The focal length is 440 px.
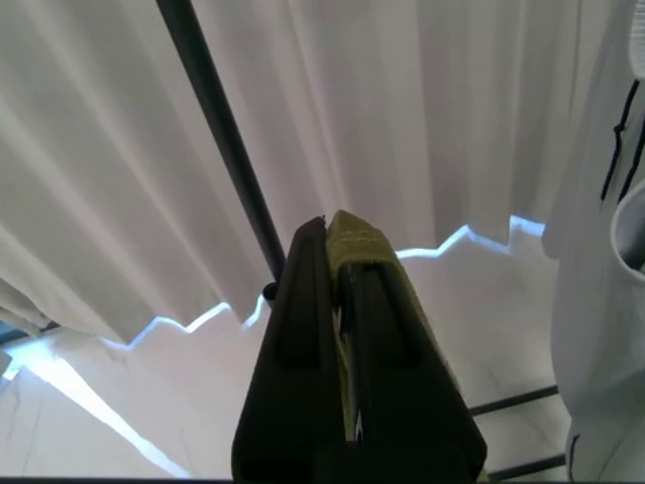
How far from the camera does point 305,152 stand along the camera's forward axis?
110.8 cm

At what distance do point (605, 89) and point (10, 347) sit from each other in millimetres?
1811

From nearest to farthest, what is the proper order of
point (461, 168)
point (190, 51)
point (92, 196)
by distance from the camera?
point (190, 51) < point (92, 196) < point (461, 168)

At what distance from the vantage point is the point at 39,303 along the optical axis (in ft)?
4.20

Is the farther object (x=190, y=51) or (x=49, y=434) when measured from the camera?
(x=49, y=434)

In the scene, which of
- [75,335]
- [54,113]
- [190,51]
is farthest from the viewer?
[75,335]

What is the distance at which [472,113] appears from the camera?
1.09m

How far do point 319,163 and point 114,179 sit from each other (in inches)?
19.96

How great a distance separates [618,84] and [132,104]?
0.85 metres

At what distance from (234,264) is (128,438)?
0.58 m

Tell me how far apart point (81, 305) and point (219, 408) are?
20.22 inches

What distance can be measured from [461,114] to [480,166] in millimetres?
183

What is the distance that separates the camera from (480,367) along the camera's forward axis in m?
1.15

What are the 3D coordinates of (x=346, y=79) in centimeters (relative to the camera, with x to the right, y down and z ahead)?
(5.2, -36.1, 97.9)

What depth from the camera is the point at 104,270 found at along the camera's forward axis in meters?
1.23

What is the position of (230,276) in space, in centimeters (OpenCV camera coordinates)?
(-27.9, 10.4, 131.4)

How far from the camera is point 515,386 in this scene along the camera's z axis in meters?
1.09

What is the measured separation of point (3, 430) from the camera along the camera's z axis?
1.27 meters

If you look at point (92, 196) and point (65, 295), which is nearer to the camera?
point (92, 196)

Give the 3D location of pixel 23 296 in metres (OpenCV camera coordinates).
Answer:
(-0.923, 0.168, 1.279)

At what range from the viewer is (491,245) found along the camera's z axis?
1.38 metres

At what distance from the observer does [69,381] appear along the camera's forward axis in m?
1.35
